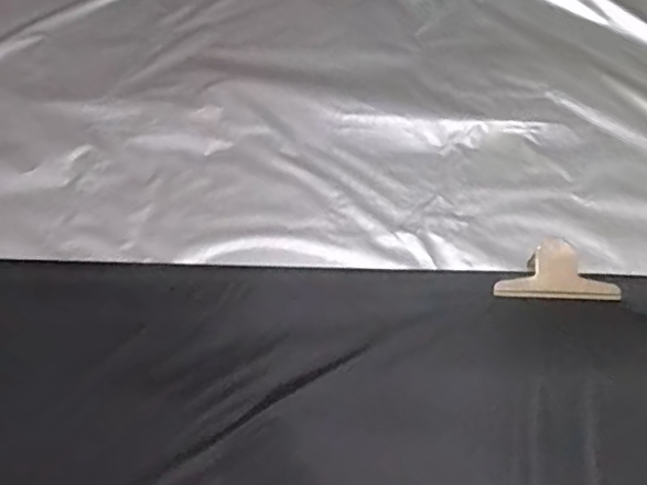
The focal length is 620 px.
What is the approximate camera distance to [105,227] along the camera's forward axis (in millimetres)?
796

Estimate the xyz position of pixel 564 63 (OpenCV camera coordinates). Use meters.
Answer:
(0.390, -0.289, 1.001)

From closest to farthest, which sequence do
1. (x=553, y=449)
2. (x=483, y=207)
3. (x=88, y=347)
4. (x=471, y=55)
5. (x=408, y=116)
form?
(x=553, y=449) < (x=88, y=347) < (x=483, y=207) < (x=408, y=116) < (x=471, y=55)

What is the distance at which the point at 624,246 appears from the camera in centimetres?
77.2

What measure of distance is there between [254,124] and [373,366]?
1.497 ft

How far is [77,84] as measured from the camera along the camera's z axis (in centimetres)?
97.9

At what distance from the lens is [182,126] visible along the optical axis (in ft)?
3.126

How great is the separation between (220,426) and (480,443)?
0.257m

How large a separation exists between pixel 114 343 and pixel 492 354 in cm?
41.6

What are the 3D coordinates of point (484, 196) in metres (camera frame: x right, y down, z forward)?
(0.215, -0.061, 0.830)

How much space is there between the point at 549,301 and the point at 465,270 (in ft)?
0.330

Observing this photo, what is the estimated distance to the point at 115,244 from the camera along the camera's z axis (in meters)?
0.776

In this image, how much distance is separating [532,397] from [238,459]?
30.7cm

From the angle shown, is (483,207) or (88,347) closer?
(88,347)

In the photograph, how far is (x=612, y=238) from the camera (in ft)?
2.560

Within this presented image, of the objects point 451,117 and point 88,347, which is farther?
point 451,117

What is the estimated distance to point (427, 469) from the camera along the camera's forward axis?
0.594 m

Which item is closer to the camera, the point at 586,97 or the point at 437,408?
the point at 437,408

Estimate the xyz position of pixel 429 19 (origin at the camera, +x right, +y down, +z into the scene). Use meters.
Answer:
(0.187, -0.394, 1.094)

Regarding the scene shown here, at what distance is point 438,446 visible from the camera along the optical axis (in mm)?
607

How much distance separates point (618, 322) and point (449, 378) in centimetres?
21.4

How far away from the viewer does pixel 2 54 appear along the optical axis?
1029 millimetres

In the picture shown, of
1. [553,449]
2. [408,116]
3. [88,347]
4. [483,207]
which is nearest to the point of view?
[553,449]
